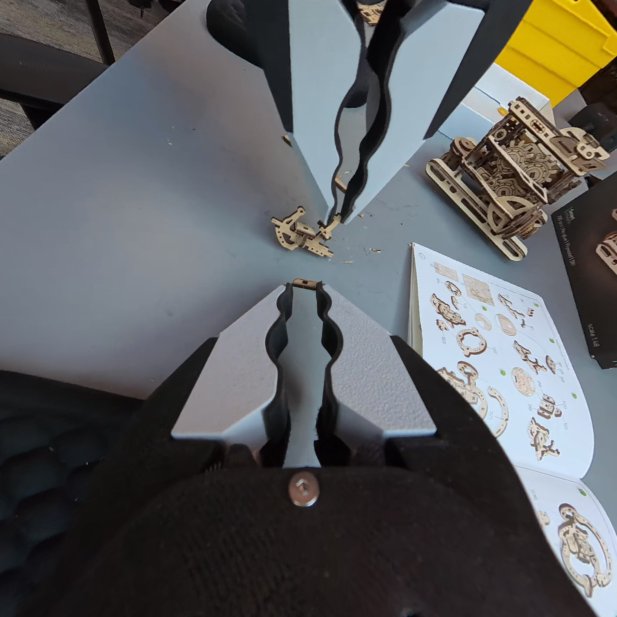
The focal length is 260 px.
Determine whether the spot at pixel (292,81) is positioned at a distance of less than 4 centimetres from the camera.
no
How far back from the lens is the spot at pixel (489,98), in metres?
Somewhere near 0.411 metres.
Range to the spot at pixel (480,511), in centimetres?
5.0 centimetres or so.
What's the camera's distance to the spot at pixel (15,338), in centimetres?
The depth is 12.2 centimetres.
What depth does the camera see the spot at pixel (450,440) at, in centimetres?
Depth: 6.2 centimetres.
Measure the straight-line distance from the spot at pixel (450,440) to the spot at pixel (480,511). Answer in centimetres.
Around 1.4 centimetres.
